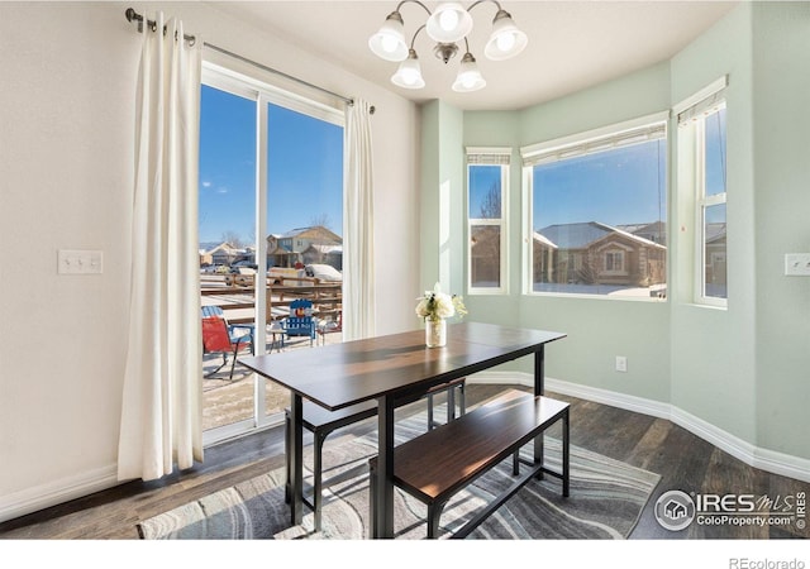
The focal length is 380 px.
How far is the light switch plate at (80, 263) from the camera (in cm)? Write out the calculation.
Edges: (57, 262), (103, 262)
Real span ≈ 23.2 cm
Span in the image = 103 − 57 = 46 px
Depth = focal length × real span / span in the image = 380 × 23.2 / 46 = 191.7 cm
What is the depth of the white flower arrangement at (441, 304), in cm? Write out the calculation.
Edges: (415, 309), (467, 309)
Real span ≈ 26.6 cm
Span in the image = 467 − 415 = 52 px
Depth = focal length × real span / span in the image = 380 × 26.6 / 52 = 194.4 cm
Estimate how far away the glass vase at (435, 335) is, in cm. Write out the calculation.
Edges: (436, 319), (436, 348)
Real span ≈ 14.9 cm
Span in the image = 348 − 319 = 29 px
Depth = focal length × real span / span in the image = 380 × 14.9 / 29 = 195.2 cm
